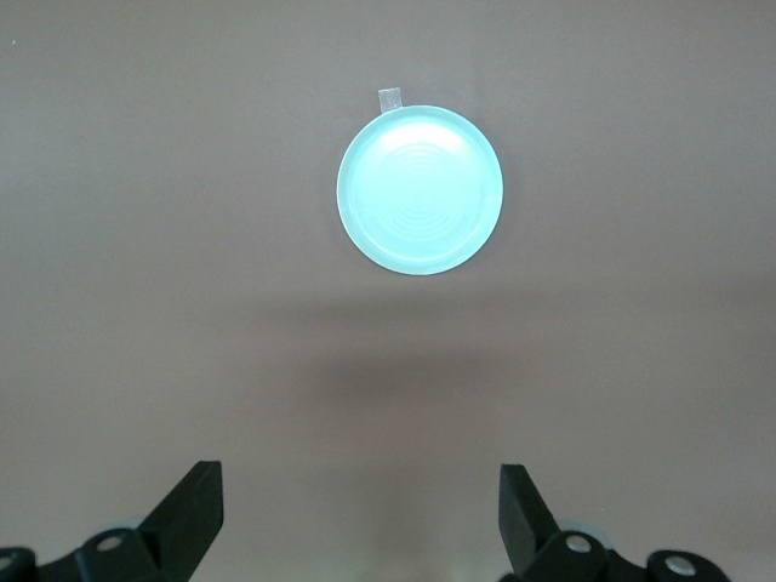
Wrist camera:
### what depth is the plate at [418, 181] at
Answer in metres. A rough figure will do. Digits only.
0.53

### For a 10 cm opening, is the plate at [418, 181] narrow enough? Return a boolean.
False

